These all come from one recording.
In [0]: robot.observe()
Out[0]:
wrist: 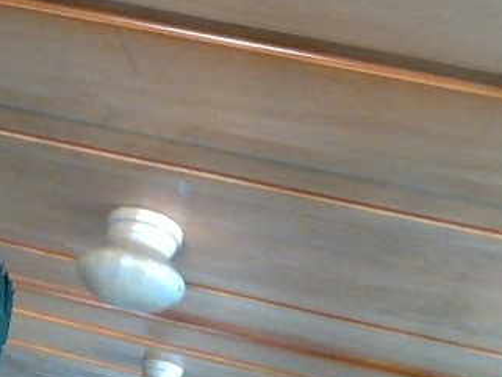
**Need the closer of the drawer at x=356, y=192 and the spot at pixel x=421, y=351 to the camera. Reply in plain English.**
The closer one is the drawer at x=356, y=192.

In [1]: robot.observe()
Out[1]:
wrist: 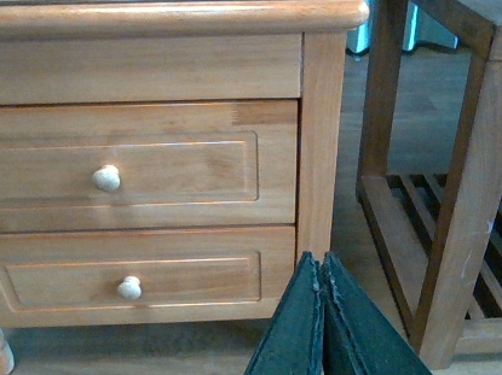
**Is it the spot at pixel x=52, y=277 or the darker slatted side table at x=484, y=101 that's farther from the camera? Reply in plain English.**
The spot at pixel x=52, y=277 is more distant.

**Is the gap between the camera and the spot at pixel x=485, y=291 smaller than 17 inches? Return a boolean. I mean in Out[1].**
false

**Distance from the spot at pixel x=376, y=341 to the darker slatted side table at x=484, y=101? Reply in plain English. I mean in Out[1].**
Roughly 16.5 inches.

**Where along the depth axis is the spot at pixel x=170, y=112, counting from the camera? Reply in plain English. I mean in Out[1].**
About 17.3 inches from the camera.

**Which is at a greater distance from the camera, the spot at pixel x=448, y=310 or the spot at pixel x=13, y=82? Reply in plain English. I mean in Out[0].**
My answer is the spot at pixel x=448, y=310.

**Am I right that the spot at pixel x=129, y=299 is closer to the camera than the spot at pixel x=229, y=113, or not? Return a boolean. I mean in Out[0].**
false

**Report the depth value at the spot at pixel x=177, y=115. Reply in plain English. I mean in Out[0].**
I'd say 4.1 inches.

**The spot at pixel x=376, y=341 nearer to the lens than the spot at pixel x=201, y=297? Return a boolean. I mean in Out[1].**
true

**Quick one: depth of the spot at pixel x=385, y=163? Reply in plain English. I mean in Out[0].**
That's 4.2 inches.

